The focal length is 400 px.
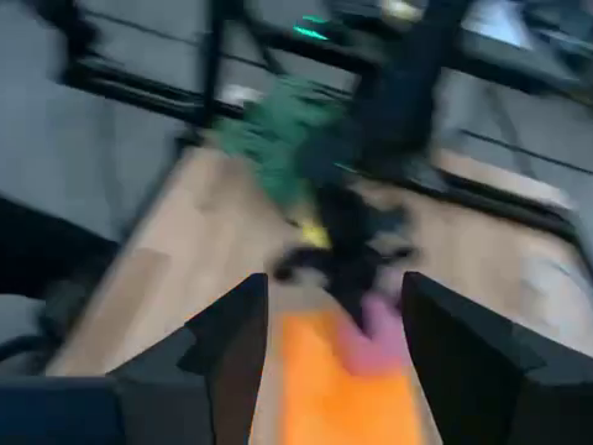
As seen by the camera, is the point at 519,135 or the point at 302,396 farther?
the point at 519,135

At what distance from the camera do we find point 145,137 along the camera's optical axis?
1.882 m

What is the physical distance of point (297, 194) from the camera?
2.008 ft

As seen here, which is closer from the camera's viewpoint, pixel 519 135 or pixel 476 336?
pixel 476 336

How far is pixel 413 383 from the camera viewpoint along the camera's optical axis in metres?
0.482

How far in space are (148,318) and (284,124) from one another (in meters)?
0.346

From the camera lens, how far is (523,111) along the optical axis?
297.7cm

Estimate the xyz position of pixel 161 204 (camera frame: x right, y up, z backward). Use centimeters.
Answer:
(-19.8, 2.6, -58.9)

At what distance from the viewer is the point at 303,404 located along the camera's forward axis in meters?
0.414

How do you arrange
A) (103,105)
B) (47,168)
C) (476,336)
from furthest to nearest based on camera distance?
1. (103,105)
2. (47,168)
3. (476,336)

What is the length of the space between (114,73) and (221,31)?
25.5 centimetres

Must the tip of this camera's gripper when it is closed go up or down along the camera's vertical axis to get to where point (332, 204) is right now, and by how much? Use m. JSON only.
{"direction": "up", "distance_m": 0.040}

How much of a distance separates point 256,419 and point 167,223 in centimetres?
29.1

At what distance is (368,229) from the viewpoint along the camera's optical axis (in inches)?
17.71

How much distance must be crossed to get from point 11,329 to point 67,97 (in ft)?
4.127

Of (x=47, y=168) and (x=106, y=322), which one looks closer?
(x=106, y=322)

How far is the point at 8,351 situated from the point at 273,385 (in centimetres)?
106.1

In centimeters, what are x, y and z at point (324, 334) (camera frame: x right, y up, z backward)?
(3.3, -13.3, -47.5)

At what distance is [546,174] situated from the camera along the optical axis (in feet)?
8.112

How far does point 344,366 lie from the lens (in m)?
0.456

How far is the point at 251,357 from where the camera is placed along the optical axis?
83mm

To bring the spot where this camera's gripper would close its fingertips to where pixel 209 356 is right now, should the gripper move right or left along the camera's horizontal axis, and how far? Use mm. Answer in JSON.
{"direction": "left", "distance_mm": 25}

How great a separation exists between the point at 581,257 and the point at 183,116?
0.784m

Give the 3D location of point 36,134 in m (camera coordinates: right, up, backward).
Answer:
(-1.139, 0.387, -1.750)

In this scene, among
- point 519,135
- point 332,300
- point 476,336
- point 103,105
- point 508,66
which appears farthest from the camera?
point 519,135

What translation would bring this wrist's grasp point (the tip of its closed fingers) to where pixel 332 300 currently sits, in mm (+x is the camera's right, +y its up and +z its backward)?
(37, -86, -429)

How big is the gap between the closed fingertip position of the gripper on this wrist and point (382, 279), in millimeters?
362
